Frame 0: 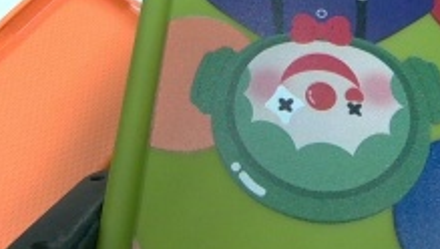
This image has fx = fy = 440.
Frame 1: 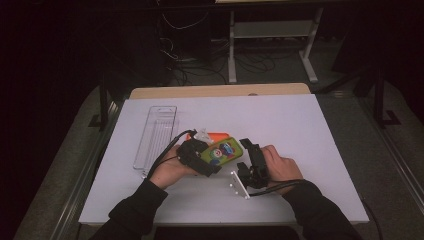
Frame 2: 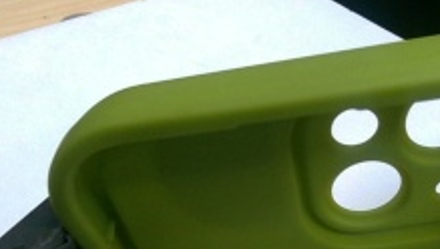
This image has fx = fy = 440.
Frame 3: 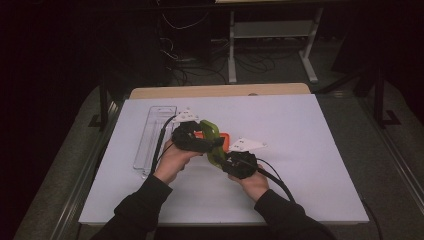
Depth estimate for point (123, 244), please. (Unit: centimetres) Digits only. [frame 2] 7.8
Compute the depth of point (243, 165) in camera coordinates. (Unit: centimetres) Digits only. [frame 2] 7.2
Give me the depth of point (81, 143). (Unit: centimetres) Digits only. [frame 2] 6.5
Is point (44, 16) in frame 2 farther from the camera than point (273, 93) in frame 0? yes
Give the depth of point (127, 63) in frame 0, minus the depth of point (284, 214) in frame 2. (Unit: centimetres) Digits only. 10.5
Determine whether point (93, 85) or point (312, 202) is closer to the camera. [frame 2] point (312, 202)
